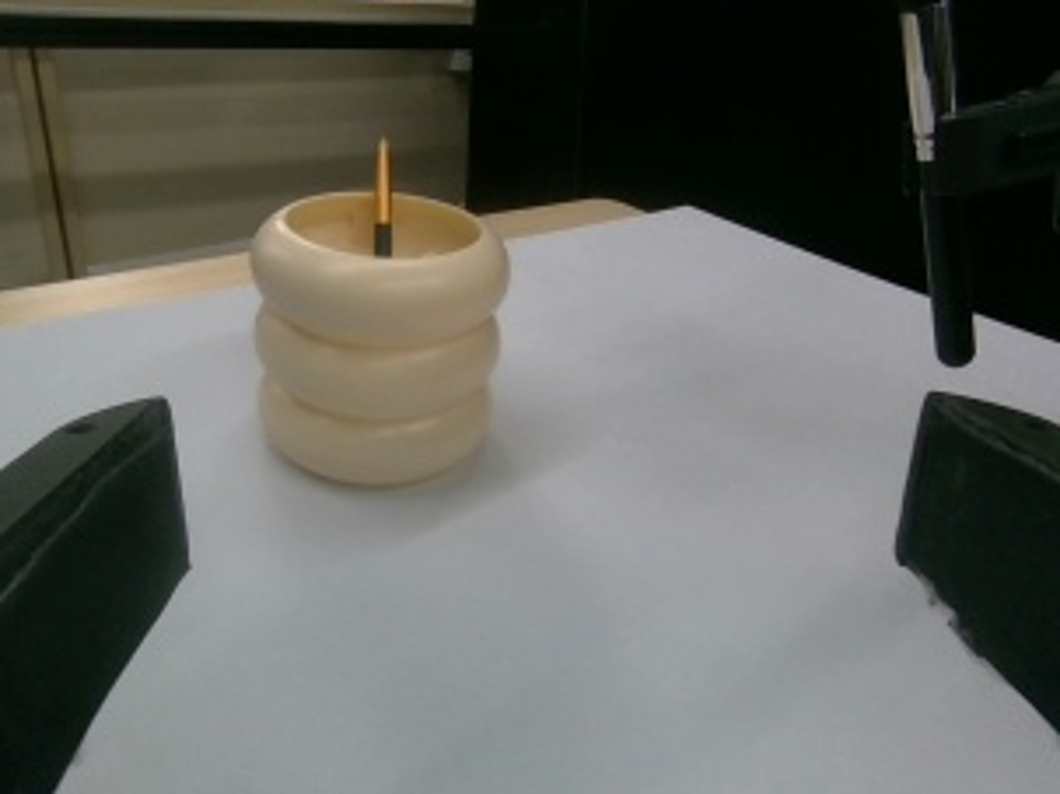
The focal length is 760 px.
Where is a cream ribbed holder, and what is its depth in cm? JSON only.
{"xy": [376, 327], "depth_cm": 27.0}
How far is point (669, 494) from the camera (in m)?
0.33
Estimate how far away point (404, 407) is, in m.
0.29
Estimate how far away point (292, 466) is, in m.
0.32
